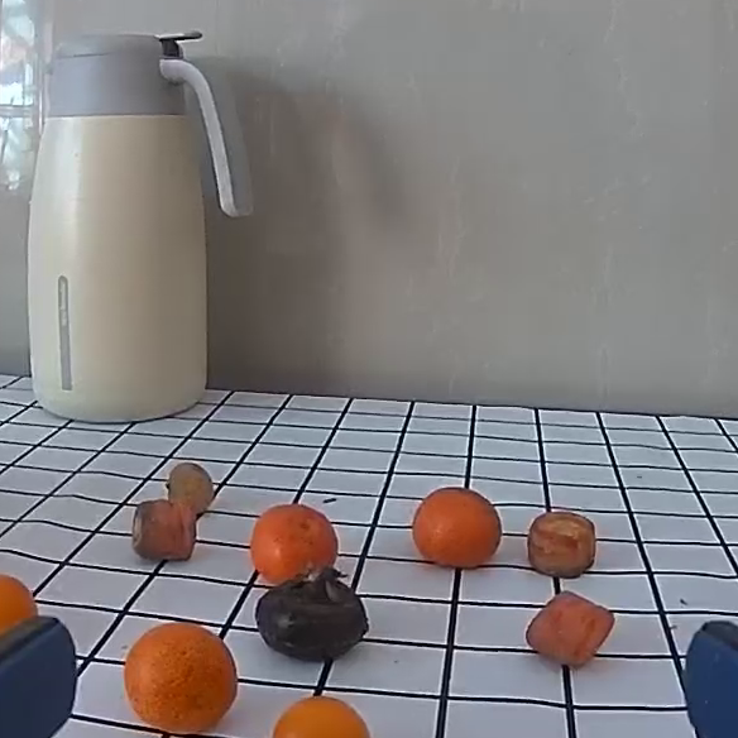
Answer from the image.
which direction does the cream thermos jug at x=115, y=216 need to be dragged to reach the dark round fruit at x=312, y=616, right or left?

Right

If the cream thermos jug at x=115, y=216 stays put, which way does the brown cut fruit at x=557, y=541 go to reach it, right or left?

Left

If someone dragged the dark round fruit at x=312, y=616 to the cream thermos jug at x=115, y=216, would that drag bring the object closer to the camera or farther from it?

Farther

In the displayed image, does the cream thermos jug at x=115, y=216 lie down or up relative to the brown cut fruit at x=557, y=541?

Up

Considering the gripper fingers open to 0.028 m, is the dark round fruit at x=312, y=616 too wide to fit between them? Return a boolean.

True

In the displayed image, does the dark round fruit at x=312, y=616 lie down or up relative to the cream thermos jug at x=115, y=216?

Down

